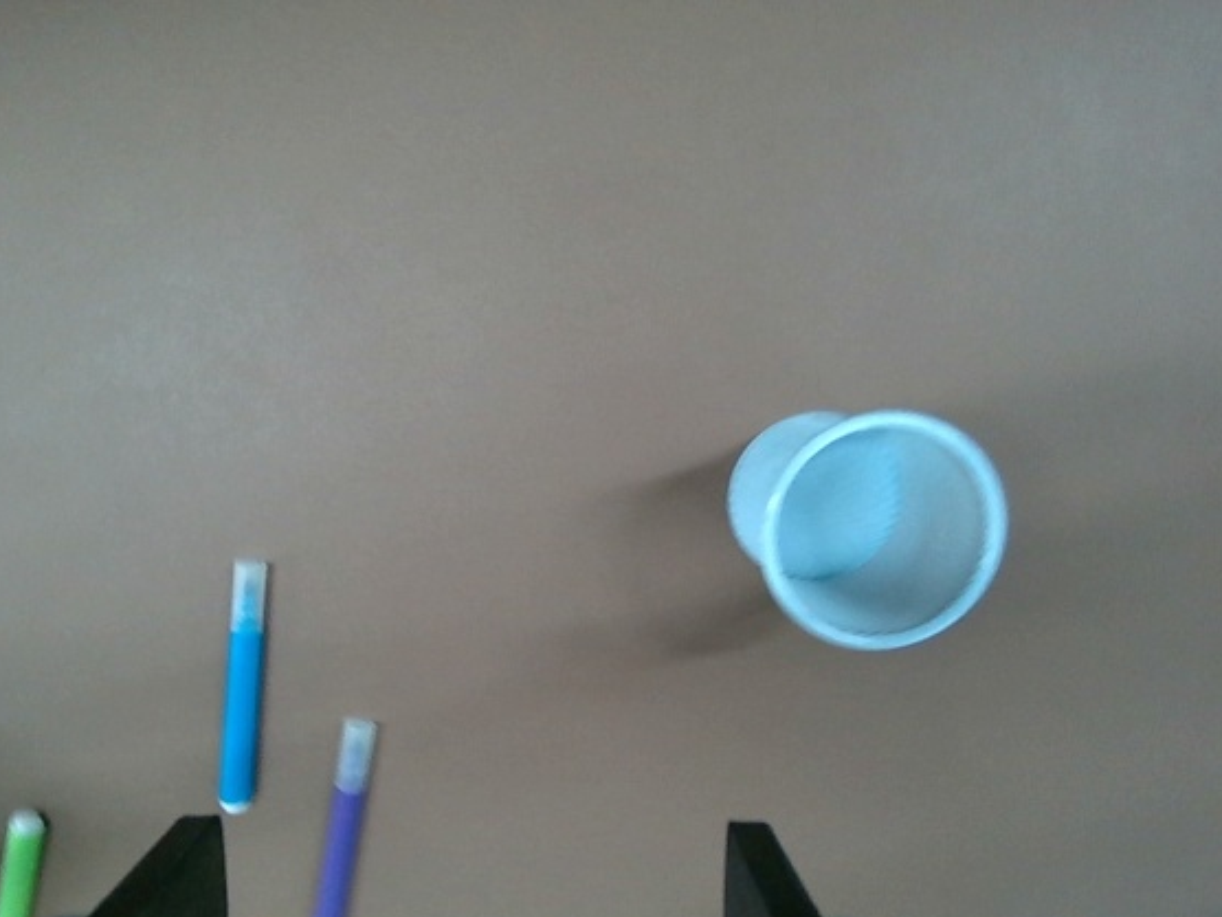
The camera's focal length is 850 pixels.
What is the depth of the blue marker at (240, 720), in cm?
45.0
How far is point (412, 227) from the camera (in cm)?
39.7
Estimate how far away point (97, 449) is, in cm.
41.9
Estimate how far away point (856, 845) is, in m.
0.446
